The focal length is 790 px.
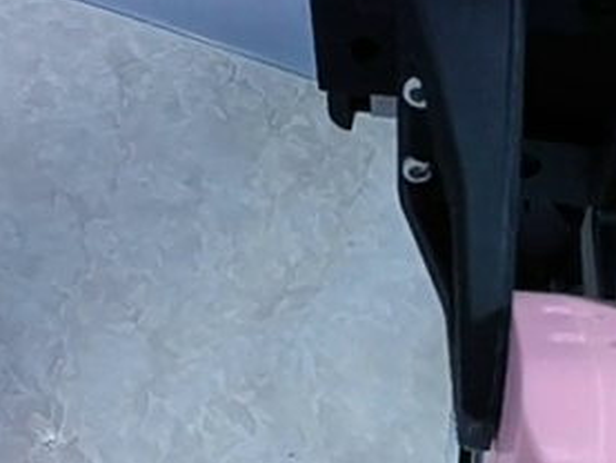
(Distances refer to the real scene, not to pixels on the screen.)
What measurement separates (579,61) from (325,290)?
1.233 ft

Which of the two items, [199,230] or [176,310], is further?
[199,230]

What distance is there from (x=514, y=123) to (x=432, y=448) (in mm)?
362

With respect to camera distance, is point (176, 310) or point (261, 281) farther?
point (261, 281)

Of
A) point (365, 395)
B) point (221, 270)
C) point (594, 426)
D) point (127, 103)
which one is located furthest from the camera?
point (127, 103)

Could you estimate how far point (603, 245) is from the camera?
0.462ft

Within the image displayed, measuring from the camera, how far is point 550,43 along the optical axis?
140 mm

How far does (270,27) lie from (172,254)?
31.2cm

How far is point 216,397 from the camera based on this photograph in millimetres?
428

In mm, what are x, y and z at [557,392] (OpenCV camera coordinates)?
(25, 16, 75)

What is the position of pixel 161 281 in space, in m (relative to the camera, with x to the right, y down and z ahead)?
(-0.090, 0.030, 0.475)

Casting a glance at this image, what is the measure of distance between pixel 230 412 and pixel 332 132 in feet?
0.907

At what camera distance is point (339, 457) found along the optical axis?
1.384 ft

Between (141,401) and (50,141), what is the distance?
0.694ft

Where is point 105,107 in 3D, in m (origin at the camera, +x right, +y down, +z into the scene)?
(-0.151, -0.091, 0.569)

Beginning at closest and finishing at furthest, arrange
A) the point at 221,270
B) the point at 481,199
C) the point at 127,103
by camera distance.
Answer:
the point at 481,199 < the point at 221,270 < the point at 127,103

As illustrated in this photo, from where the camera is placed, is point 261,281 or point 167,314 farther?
point 261,281

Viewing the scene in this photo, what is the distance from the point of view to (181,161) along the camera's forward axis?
0.553 m

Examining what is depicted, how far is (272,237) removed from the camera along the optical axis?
527mm

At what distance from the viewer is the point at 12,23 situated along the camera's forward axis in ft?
2.002

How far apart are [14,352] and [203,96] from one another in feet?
0.899

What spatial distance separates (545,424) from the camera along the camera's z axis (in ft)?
0.239

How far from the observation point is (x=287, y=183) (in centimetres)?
56.9
